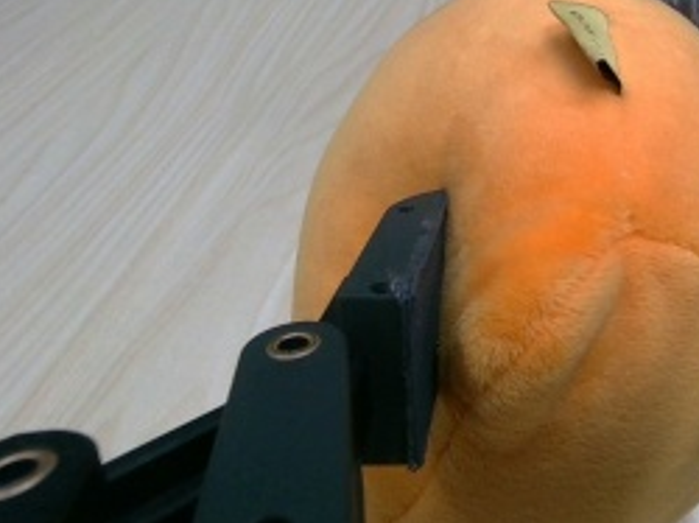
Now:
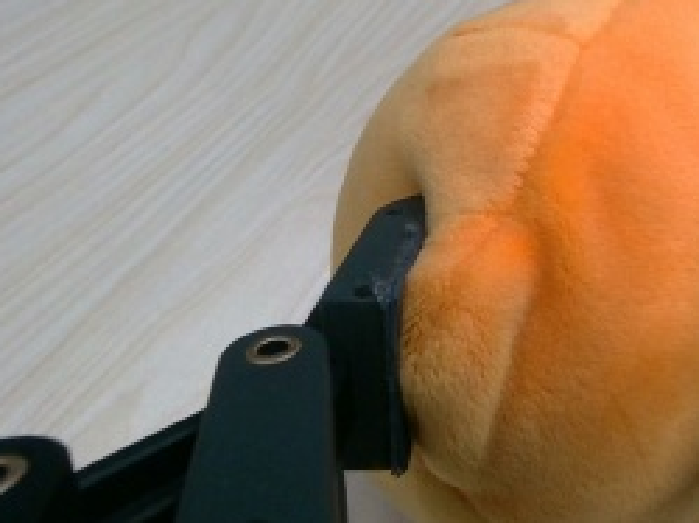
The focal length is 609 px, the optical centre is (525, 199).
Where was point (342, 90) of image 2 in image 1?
[278, 101]
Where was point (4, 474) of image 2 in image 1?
on the gripper
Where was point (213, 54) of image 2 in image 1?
[146, 96]
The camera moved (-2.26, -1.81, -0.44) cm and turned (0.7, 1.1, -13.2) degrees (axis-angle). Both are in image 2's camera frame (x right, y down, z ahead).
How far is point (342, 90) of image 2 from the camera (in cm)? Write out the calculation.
Match in image 1: (278, 101)
Lens distortion: small
Corrected for the turn = (278, 101) rotated by (-0.7, -1.1, 13.2) degrees = (293, 52)
Parallax in x = 293 - 342 = -49 px
Pixels from centre = 293 - 525 = -232 px
Depth = (focal length * move right - pixels from centre * move ahead) / parallax = (609 * (-2.26) - (-232) * (-0.44)) / (-49) = (-1376.34 - 102.08) / (-49) = -1478.42 / (-49) = 30.2 cm
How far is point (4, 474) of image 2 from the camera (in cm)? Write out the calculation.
Match in image 1: it moves with the camera, so can't triangulate
Depth ≈ 5.2 cm
